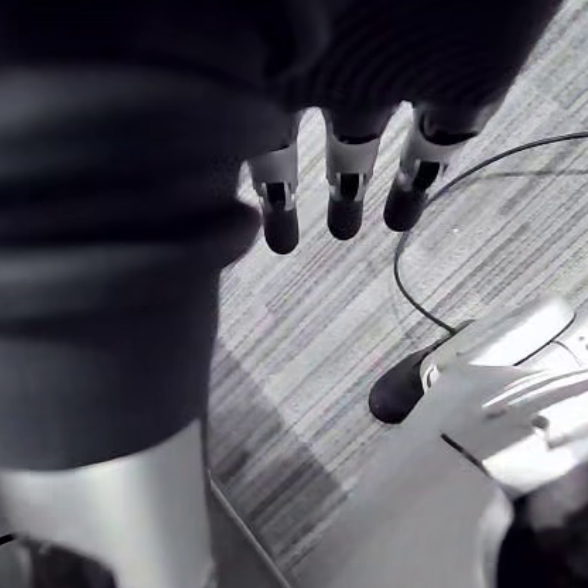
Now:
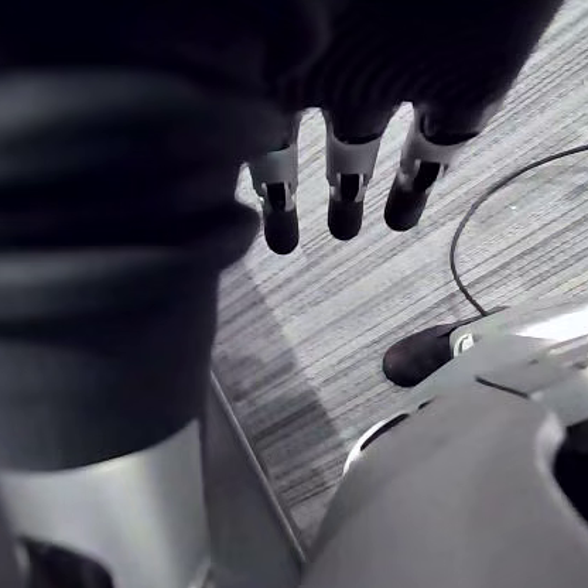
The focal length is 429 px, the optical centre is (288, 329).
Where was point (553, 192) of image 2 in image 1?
[488, 210]
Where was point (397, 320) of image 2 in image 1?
[372, 357]
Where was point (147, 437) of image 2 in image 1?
on the gripper
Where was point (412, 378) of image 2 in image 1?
[399, 412]
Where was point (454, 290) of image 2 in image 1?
[419, 318]
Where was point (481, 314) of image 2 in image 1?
[450, 333]
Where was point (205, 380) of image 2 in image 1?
on the gripper
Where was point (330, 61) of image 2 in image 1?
on the gripper
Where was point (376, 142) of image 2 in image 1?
on the gripper
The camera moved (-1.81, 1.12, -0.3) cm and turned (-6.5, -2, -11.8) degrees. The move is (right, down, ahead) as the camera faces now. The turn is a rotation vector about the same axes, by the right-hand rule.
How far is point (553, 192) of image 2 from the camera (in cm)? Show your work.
Same point in image 1: (488, 210)
Lens distortion: small
With the camera's turn undone = (488, 210) rotated by (6.5, 2, 11.8) degrees = (540, 201)
Parallax in x = 540 - 553 = -13 px
Pixels from centre = 540 - 288 = 252 px
Depth = (focal length × move right - pixels from centre × move ahead) / parallax = (429 × (-1.81) - 252 × (-0.3)) / (-13) = (-776.49 - (-75.6)) / (-13) = -700.89 / (-13) = 53.9 cm
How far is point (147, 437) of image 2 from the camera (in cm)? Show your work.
Same point in image 1: it moves with the camera, so can't triangulate
Depth by eye ≈ 6.3 cm
